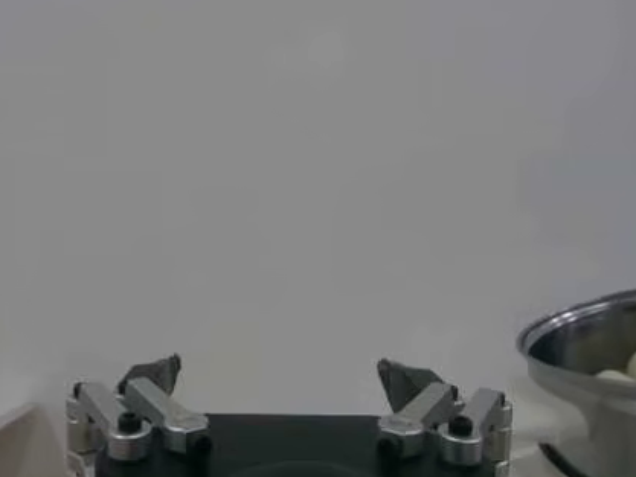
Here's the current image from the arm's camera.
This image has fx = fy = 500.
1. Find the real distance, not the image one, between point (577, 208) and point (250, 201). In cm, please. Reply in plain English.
~42.7 cm
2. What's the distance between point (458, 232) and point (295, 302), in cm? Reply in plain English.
About 23.7 cm.
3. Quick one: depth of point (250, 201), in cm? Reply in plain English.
Looks like 70.3 cm.
